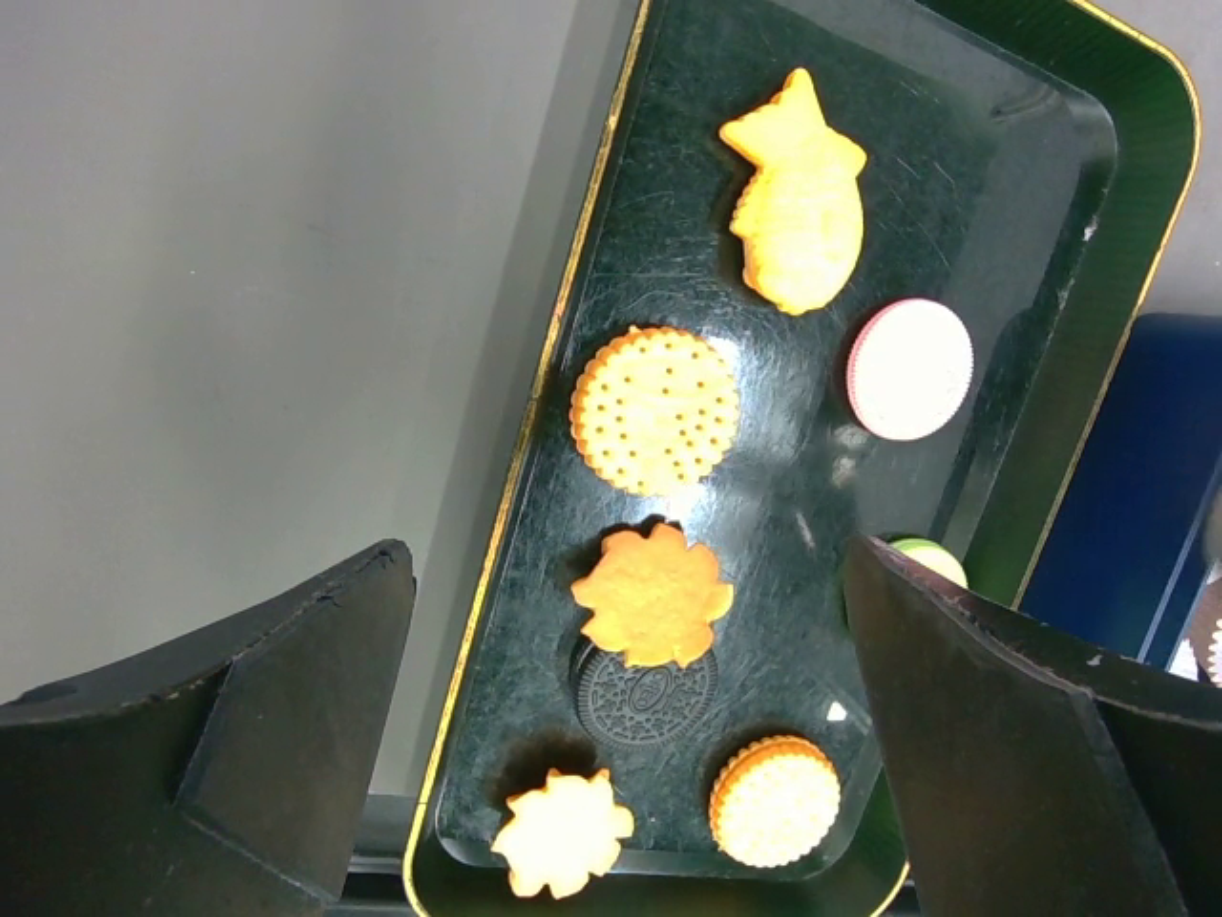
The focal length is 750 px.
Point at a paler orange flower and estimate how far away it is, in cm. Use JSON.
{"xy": [560, 835], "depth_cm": 23.1}
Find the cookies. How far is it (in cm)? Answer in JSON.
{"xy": [655, 407], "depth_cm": 21.0}
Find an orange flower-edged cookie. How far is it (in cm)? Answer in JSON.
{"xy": [652, 593], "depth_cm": 21.5}
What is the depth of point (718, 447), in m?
0.218
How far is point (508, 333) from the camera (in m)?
0.208
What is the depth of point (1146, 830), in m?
0.061
